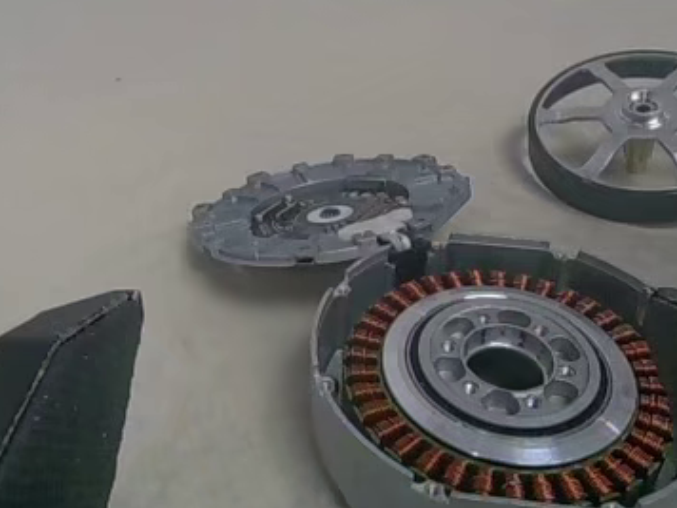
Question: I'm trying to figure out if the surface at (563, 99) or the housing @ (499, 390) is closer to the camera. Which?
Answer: The housing @ (499, 390) sits closer.

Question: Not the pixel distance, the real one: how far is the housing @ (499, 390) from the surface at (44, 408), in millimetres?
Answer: Around 89 millimetres, point to point.

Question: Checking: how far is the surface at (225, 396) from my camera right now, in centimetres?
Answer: Its depth is about 16.0 centimetres.

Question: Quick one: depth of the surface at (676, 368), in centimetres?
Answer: Somewhere near 9.3 centimetres.

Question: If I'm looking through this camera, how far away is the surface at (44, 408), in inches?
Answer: The camera is 2.7 inches from the surface at (44, 408).

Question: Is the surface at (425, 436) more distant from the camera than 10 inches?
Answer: No.

